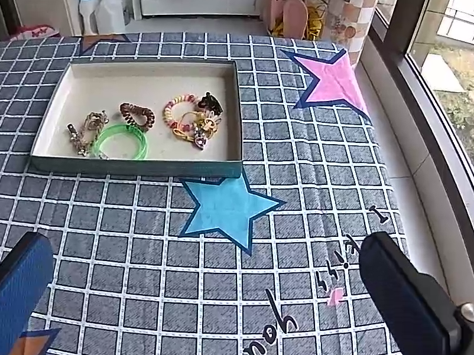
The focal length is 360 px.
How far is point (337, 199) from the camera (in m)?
0.46
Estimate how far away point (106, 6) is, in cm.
151.6
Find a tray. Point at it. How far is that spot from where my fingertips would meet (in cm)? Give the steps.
Where the fingertips would meet: at (207, 232), depth ≈ 12.9 cm
Tray: at (90, 84), depth ≈ 60.9 cm
Forward = object depth - fingertip depth = 60.9 - 12.9 = 48.0 cm
Right of the fingertips ≈ -19.8 cm
Down from the fingertips ≈ -11.9 cm
Distance = √(forward² + right² + down²) = √(48.0² + (-19.8)² + (-11.9)²) = 53.3 cm
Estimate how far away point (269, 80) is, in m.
0.62
